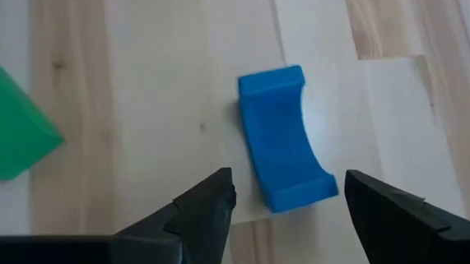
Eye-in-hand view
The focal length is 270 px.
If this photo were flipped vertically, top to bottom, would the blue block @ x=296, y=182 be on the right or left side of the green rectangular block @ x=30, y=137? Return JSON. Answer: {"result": "right"}
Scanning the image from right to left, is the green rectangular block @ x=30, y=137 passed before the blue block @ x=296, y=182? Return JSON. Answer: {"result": "no"}
